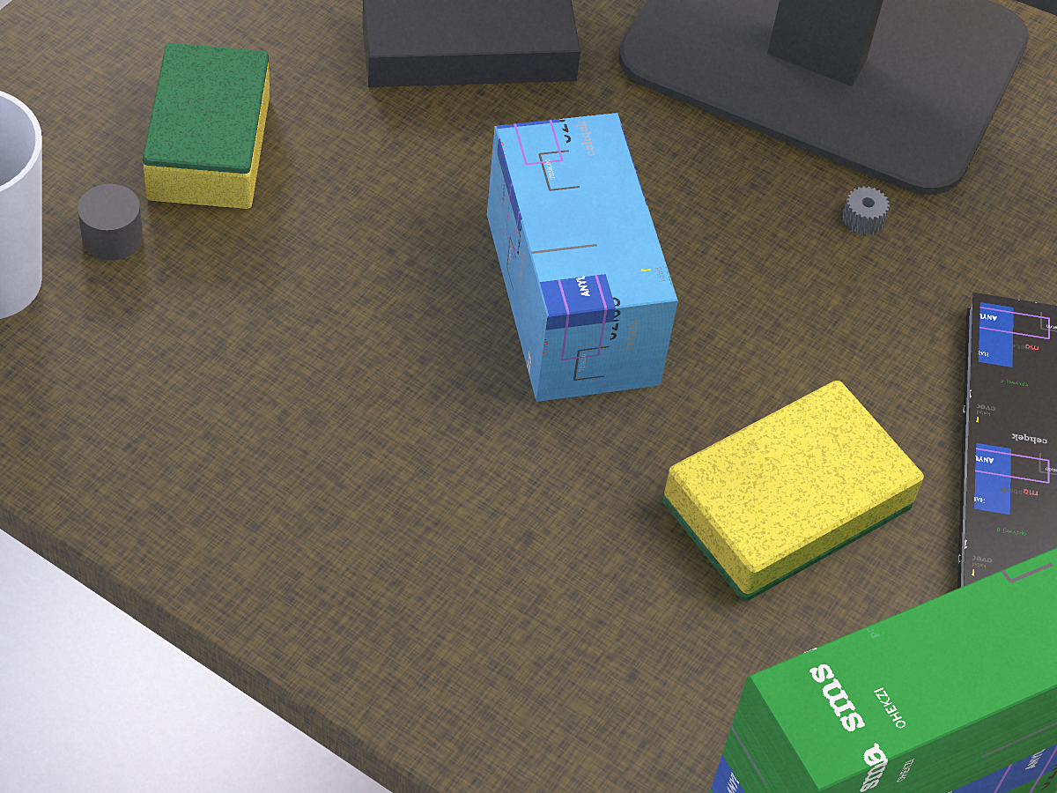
What's the z-distance of the sponge at [791, 489] from the camera? Use mm.
1097
Please estimate how far the box at [469, 41] lies from the sponge at [791, 489]. Use mm.
352
At what distance from the camera does point [753, 570] appear? Use mm.
1068
Given point [1013, 557] and point [509, 71], return the one farther from the camera.
point [509, 71]
I'd like the distance from the camera to point [773, 623]. Use mm.
1085
Find the real distance, not the image one, between point [99, 723] and point [753, 570]. Use mm.
910
Is point [99, 723] or the box at [469, 41] the nearer one?
box at [469, 41]
how far between point [509, 71] and point [643, 219]
Use mm.
190
